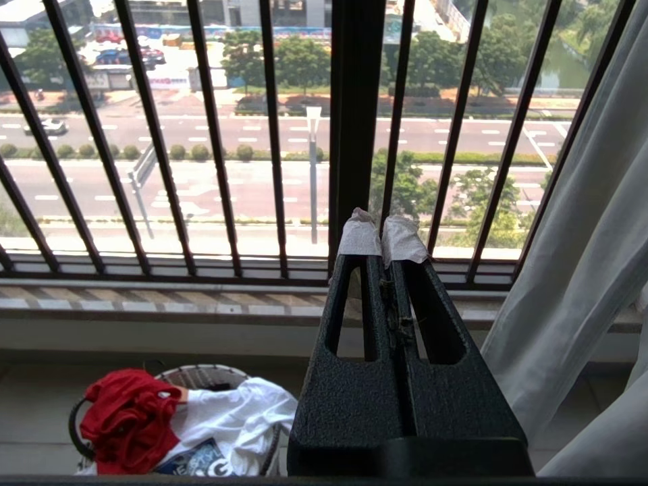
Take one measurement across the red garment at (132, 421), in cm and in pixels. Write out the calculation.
Physical size: about 15.5 cm
Endpoints: (83, 419), (169, 424)
Size in the image = sqrt((169 - 83)^2 + (424 - 419)^2) = 86 px
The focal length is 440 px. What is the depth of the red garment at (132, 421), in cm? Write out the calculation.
Distance = focal length * physical size / size in the image = 440 * 15.5 / 86 = 79.3 cm
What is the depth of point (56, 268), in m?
1.202
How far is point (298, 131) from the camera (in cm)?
97.8
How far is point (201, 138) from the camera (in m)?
0.977
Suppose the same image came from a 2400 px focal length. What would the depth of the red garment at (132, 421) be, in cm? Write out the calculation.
Distance = focal length * physical size / size in the image = 2400 * 15.5 / 86 = 432.6 cm
